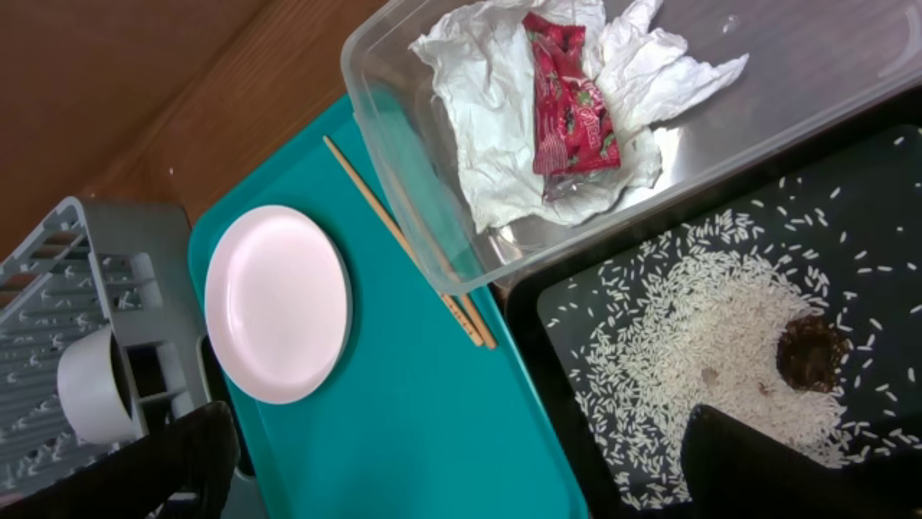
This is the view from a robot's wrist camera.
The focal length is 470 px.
I'm teleoperating. How do I nudge the gripper in its own frame to get to the red wrapper @ (568, 100)? Report lengths in cm. Tell me briefly.

Should be 6.9 centimeters right, 3.9 centimeters up and 23.9 centimeters forward.

What do the fingertips have to move, sideways, up/down and forward/back, to reach the crumpled napkin @ (476, 117)? Report lengths in cm. Tell me briefly.

1.2 centimeters right, 2.0 centimeters up and 29.4 centimeters forward, relative to the hand.

how much to nudge the hand left or right for the rice grains @ (692, 346)
Report lengths in cm. Tell me briefly.

15.0 centimeters right or so.

What is the distance between the camera and the rice grains @ (692, 346)? Report lengths in cm. Tell me briefly.

Roughly 29.9 centimeters from the viewpoint.

